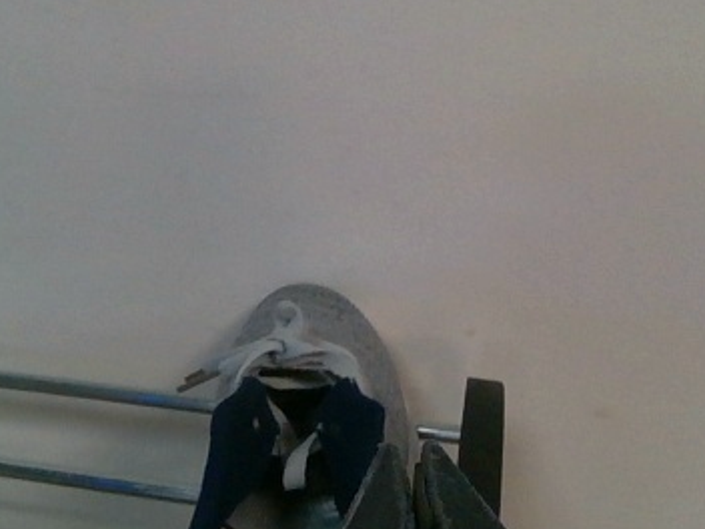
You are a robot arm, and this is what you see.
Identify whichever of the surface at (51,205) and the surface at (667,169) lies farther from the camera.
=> the surface at (51,205)
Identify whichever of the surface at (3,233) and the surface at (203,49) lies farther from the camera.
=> the surface at (3,233)
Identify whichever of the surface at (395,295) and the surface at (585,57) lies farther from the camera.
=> the surface at (395,295)
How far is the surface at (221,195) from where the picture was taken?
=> 403 millimeters
